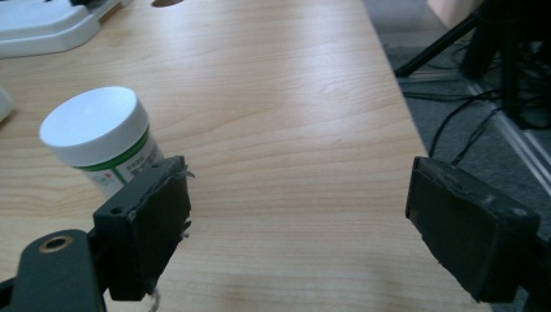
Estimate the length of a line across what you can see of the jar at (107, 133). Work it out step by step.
True span ≈ 3.8 cm
Edges: (67, 164), (143, 106)
Apparent span = √((143 − 67)² + (164 − 106)²) = 96 px
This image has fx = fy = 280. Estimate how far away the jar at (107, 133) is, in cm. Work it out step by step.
Depth = focal length × true span ÷ apparent span = 280 × 3.8 ÷ 96 = 11.1 cm
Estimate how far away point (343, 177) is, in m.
0.151
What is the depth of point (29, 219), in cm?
15.6
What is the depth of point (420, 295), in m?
0.108
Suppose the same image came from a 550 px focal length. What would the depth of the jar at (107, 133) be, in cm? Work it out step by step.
Depth = focal length × true span ÷ apparent span = 550 × 3.8 ÷ 96 = 21.8 cm
